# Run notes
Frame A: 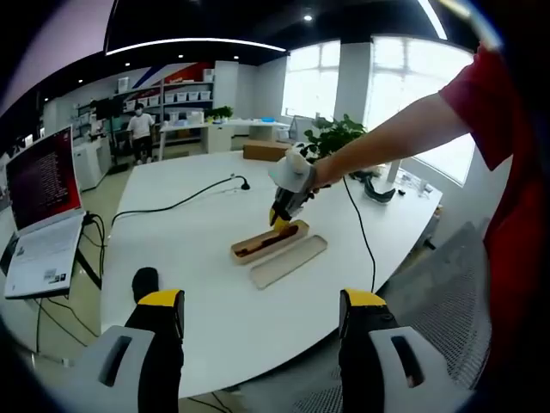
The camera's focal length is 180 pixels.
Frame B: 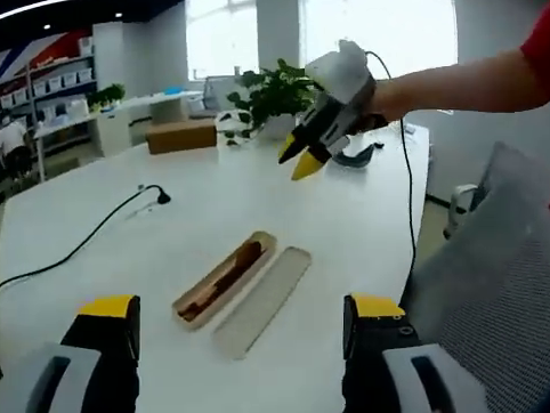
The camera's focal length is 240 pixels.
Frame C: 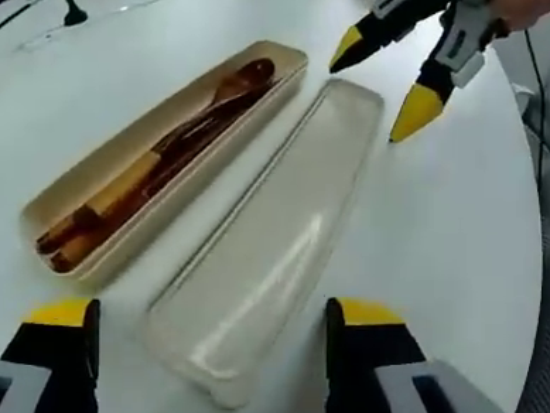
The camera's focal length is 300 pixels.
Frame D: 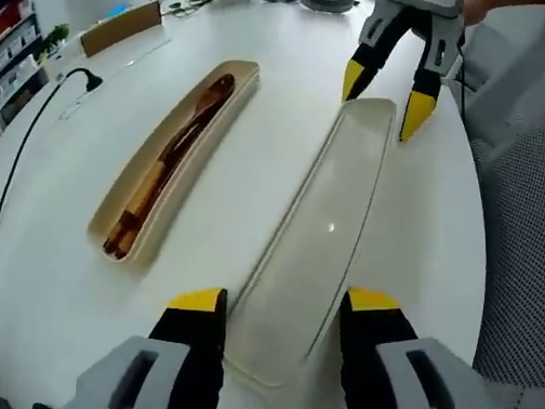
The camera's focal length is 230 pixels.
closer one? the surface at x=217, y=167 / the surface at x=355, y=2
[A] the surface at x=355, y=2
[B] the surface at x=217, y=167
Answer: B
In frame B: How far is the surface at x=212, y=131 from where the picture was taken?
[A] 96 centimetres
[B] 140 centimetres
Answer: A
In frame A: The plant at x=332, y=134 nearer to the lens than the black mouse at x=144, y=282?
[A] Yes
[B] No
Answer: B
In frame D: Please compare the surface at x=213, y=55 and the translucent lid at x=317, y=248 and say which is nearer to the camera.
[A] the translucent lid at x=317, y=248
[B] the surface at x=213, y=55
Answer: A
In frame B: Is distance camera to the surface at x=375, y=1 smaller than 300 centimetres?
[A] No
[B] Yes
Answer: B
